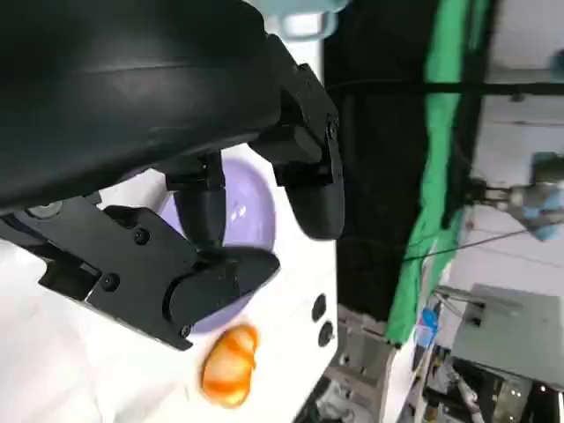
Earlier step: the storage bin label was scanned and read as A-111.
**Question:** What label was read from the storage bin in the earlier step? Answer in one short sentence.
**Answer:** The storage bin label was A-111.

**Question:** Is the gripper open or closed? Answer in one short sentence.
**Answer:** The gripper is open.

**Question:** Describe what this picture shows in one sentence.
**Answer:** A black robotic gripper hovers over a white table with a purple dish and an orange item on it, with a cluttered workspace in the background.

**Question:** The plate at <251, 207> — depth (mm)? Format: JSON
**Answer:** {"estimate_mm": 423}

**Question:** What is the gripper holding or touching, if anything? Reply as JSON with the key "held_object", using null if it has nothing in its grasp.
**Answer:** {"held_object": null}

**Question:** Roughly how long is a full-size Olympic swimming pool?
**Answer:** 50 metres

**Question:** Range to the point at <542, 266> (mm)? Format: JSON
**Answer:** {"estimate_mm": 1759}

**Question:** what is distance of the point at <190, 357> to the camera
(Unit: mm) Format: JSON
**Answer:** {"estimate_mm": 403}

**Question:** Checking: how far is the plate at <251, 207> from the point at <190, 357> (mm)? Format: JSON
**Answer:** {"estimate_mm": 190}

